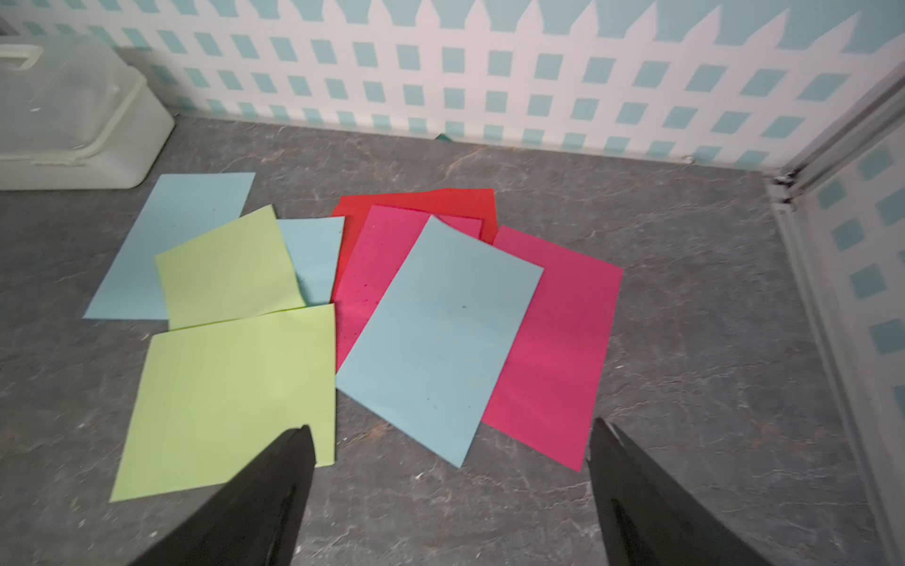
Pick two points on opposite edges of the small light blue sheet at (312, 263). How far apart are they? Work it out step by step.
Actual size ≈ 11.5 cm
Opposite edges: (311, 218), (314, 305)
Size in the image = sqrt((314 - 311)^2 + (305 - 218)^2) = 87 px
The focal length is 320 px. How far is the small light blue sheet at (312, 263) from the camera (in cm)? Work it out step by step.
Depth = focal length * actual size / size in the image = 320 * 11.5 / 87 = 42.3 cm
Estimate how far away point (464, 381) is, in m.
0.322
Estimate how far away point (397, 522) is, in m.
0.276
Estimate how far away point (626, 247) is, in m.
0.384
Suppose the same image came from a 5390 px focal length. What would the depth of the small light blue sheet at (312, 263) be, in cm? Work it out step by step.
Depth = focal length * actual size / size in the image = 5390 * 11.5 / 87 = 712.5 cm
